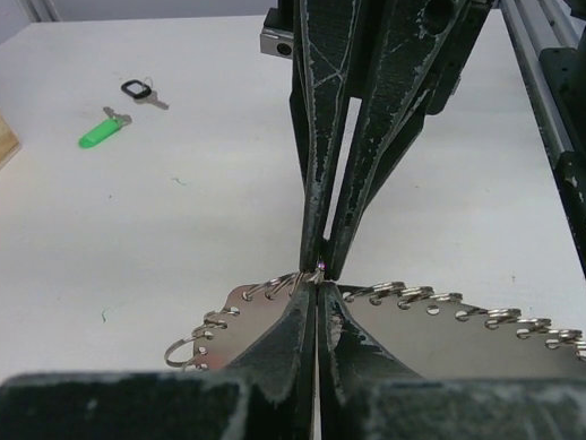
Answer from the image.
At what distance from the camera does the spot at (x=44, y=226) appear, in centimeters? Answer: 36.9 centimeters
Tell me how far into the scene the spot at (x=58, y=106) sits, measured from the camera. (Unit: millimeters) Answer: 512 millimeters
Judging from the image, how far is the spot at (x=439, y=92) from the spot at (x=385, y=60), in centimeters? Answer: 5.3 centimeters
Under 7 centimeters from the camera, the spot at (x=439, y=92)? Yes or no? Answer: no
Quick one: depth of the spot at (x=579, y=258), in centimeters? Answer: 28.5 centimeters
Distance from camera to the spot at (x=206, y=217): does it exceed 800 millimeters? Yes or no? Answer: no
